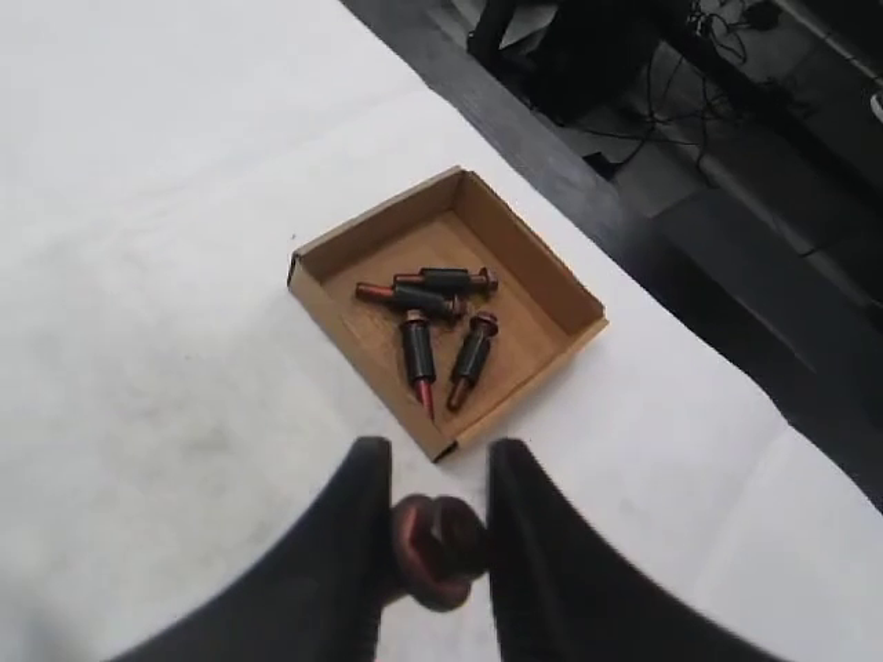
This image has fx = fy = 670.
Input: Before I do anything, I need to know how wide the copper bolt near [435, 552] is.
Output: Approximately 1.5cm
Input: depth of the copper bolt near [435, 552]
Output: Approximately 10.3cm
